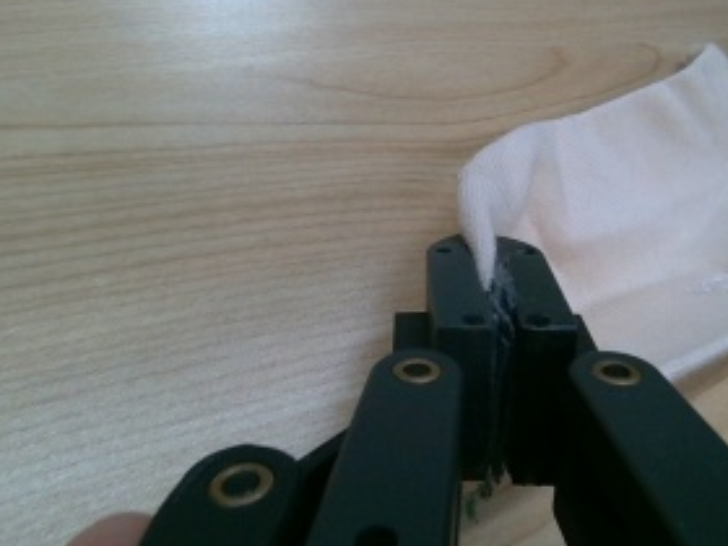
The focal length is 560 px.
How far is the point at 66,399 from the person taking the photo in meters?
0.094

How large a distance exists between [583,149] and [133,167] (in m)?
0.105

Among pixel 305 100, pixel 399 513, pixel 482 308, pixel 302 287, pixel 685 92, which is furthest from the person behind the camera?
pixel 685 92

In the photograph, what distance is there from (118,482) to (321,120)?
0.283 feet

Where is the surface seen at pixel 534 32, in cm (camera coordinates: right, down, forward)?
(5.4, -7.7, 17.4)

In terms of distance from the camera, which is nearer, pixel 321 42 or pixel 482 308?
pixel 482 308

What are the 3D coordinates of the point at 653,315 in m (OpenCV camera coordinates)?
(0.063, 0.009, 0.116)

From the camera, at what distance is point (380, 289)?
11.7cm

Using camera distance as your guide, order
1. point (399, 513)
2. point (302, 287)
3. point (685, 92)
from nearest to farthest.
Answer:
point (399, 513) < point (302, 287) < point (685, 92)

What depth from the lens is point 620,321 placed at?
0.112 metres

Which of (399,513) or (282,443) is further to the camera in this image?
(282,443)

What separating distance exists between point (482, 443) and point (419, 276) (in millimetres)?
46

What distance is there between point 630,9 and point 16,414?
0.218m

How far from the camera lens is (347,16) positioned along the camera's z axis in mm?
155

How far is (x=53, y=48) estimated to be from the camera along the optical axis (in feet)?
0.418

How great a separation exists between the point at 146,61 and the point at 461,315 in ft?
0.317

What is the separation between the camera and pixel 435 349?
0.266 feet

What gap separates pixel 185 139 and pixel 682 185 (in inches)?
5.01

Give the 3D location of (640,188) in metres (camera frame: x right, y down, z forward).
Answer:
(0.072, -0.022, 0.140)

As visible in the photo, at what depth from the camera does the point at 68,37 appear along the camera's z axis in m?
0.130

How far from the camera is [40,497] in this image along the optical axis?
0.087 m

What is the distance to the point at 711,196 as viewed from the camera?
147 millimetres
